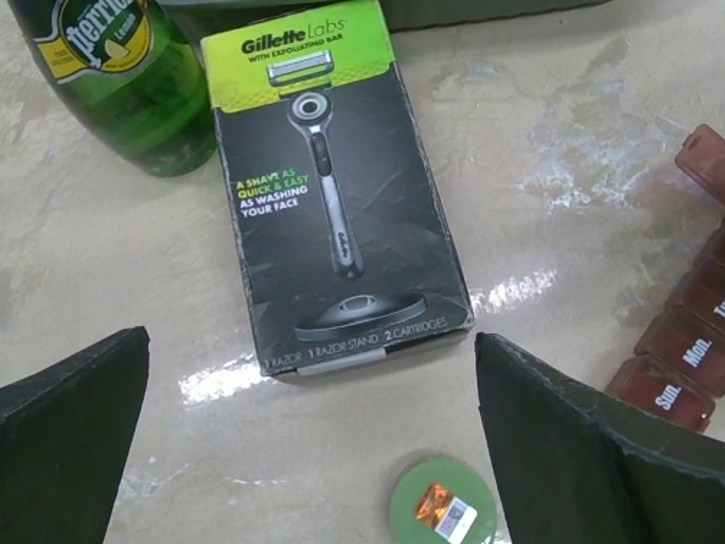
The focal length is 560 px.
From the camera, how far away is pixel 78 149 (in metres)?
0.339

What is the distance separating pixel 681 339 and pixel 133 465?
28.0 cm

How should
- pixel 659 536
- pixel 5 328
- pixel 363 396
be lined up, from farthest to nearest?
pixel 5 328, pixel 363 396, pixel 659 536

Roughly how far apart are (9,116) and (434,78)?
0.272 metres

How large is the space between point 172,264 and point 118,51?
0.127 metres

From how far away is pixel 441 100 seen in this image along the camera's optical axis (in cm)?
33.2

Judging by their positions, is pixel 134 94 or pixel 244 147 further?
pixel 244 147

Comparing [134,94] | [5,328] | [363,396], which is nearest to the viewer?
[134,94]

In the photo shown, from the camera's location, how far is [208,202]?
0.325m

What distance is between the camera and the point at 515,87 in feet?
1.085

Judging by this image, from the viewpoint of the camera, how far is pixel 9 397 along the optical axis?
95mm

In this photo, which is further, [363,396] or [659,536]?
[363,396]

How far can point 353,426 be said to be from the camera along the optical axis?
291 mm

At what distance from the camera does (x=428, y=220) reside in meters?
0.260

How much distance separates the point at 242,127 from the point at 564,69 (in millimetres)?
193

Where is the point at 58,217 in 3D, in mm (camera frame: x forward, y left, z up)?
(329, 184, 33)

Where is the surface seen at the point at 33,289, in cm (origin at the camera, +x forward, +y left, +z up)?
(31.9, 19.2, -1.0)

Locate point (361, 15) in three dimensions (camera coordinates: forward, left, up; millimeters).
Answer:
(288, 1, 134)

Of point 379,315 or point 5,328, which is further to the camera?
point 5,328

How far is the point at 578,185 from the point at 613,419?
248 millimetres

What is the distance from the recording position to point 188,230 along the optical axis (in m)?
0.322

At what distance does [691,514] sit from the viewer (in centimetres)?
6.1

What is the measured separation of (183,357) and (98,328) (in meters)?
0.054
